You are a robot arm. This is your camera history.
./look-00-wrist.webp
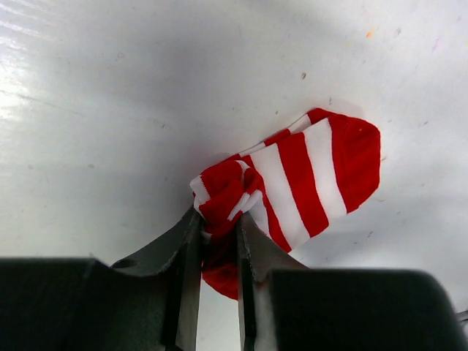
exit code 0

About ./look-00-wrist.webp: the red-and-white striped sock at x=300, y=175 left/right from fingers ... right: 4.5 cm
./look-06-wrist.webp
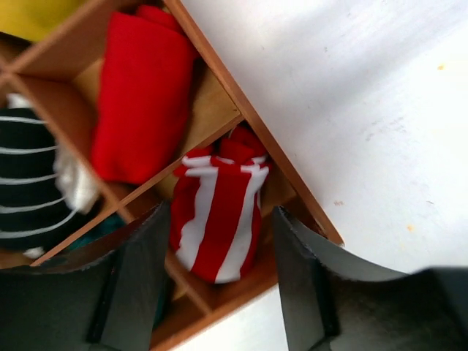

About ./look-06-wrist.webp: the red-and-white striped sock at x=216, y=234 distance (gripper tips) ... 1.8 cm
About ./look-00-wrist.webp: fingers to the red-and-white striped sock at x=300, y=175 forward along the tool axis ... 2.6 cm
